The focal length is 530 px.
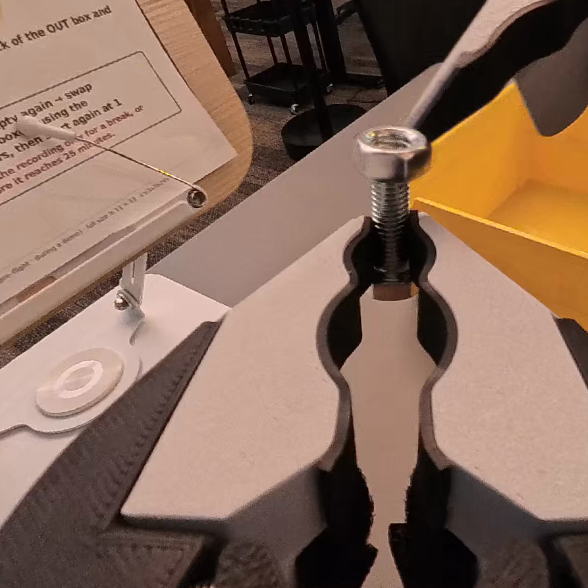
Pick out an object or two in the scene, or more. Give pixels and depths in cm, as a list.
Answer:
- bolt [390, 222]: 12.6 cm

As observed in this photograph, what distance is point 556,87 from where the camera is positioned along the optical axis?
5.76 inches

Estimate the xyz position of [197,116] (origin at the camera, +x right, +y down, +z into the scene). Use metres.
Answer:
(-0.056, -0.115, 0.350)

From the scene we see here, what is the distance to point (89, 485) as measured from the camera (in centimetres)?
7.6

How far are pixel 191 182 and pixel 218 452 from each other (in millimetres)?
287

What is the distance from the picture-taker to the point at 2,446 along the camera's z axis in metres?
0.424

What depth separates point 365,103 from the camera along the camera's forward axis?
244.7 cm

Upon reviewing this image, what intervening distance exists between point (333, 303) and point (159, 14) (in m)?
0.311

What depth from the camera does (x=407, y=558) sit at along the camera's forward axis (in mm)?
281

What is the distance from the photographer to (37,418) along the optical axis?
0.428 meters

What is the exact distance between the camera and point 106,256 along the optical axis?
31.0 cm

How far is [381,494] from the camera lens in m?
0.314

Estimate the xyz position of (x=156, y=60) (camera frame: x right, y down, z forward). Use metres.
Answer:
(-0.079, -0.144, 0.338)
